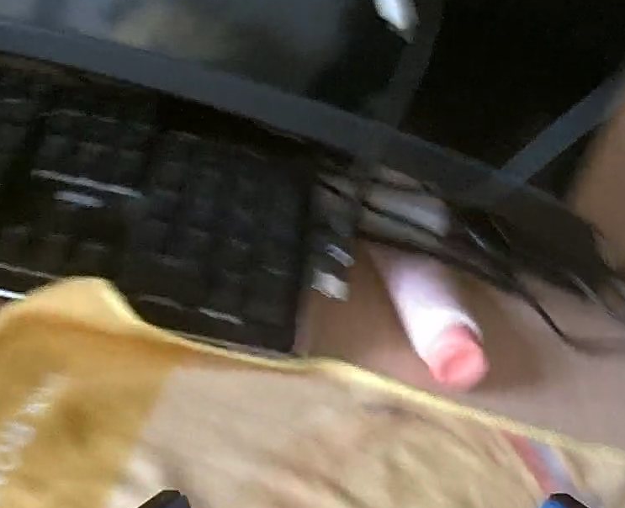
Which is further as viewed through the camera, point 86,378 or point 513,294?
point 513,294

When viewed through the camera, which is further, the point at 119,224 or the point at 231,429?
the point at 119,224

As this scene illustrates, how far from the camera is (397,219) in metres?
0.387

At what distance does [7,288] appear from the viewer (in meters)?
0.244

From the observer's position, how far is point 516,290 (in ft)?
1.268

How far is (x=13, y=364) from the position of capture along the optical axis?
22.8 cm

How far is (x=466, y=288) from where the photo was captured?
0.380m

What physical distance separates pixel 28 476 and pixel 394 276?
0.220 m

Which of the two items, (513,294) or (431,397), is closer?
(431,397)

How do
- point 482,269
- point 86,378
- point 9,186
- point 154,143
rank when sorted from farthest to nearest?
point 482,269 → point 154,143 → point 9,186 → point 86,378

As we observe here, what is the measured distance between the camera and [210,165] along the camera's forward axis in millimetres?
305

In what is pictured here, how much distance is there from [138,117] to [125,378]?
13.8 cm

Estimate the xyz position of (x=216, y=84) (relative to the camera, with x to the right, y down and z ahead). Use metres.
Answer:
(-0.043, -0.076, 0.274)

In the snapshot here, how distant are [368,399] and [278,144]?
0.456 feet

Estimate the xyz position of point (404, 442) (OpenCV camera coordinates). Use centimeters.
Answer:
(3.9, 8.0, 26.0)

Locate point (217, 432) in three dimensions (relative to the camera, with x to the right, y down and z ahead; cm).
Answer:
(-3.7, 6.8, 23.4)

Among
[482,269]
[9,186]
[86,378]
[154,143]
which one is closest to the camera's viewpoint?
[86,378]

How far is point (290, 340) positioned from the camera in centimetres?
27.4

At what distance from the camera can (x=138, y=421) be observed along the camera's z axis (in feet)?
0.745

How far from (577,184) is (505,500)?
147mm

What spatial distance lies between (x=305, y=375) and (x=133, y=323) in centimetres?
8.0

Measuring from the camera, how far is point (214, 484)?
0.215 meters

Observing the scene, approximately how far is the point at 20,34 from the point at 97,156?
0.074m
